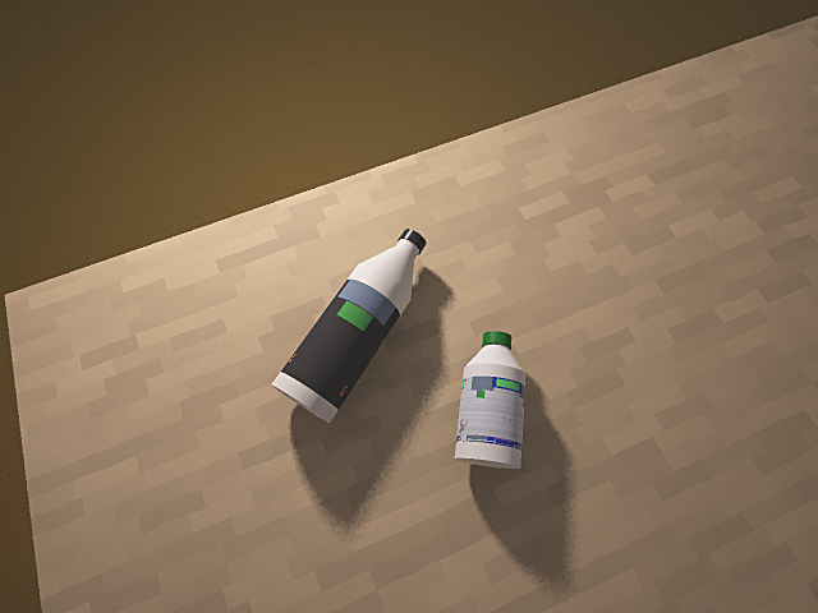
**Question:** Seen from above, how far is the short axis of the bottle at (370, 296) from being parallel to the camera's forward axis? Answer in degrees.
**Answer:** 59 deg

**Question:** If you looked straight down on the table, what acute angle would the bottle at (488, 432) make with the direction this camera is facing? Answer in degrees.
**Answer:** 9 deg

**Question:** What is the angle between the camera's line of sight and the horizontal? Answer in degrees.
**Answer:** 68 deg

